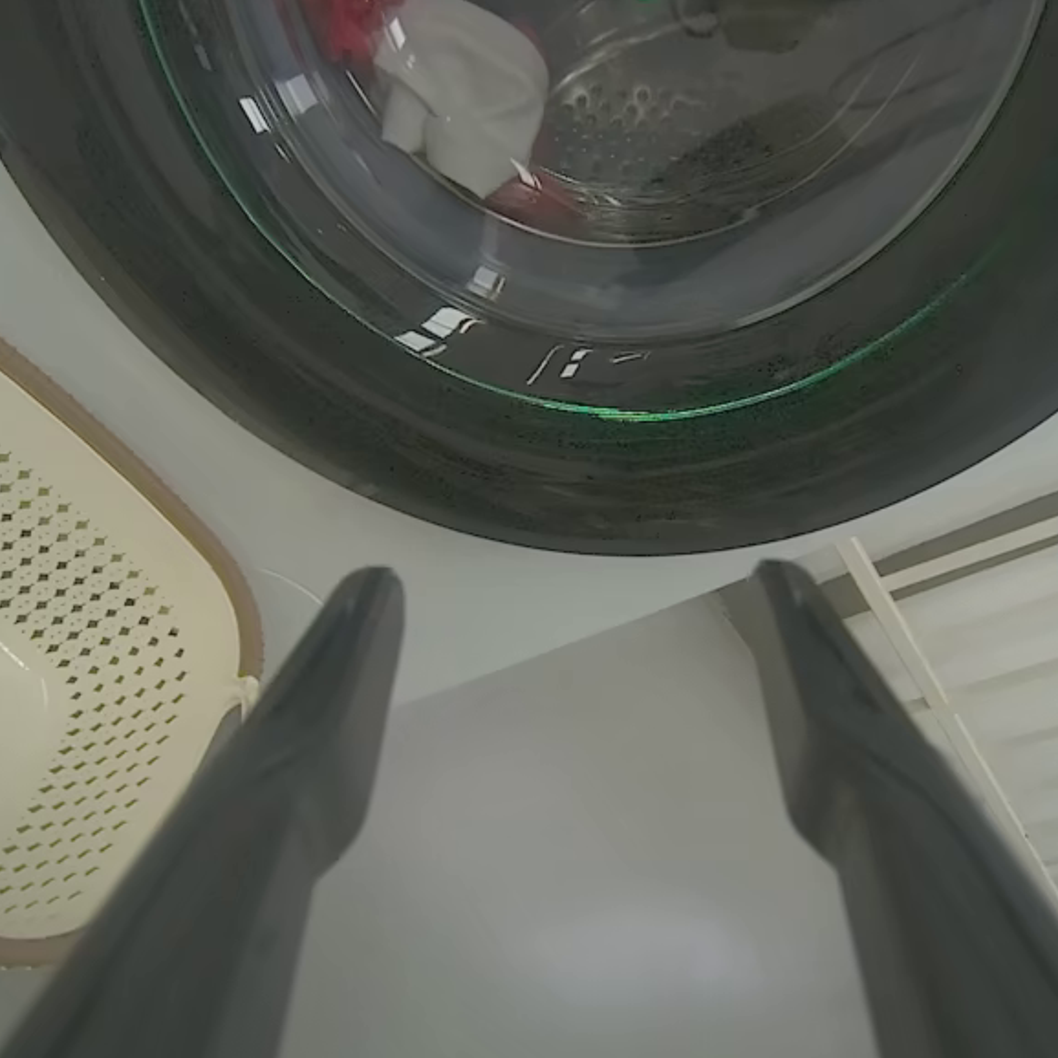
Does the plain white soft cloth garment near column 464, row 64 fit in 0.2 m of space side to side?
Yes.
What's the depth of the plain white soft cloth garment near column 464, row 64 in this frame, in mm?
Roughly 423 mm.
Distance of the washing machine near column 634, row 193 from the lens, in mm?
Roughly 444 mm.
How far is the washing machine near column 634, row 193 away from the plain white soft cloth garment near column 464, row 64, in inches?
Roughly 4.0 in.
